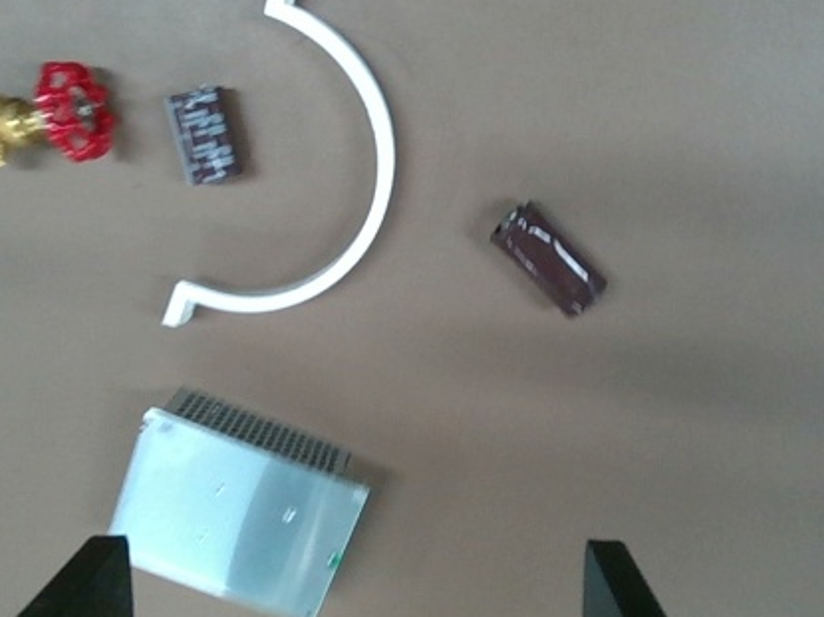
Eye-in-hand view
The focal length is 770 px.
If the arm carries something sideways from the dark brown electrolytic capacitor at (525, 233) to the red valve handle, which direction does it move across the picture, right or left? left
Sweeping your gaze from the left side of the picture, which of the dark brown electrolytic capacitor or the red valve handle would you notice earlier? the red valve handle
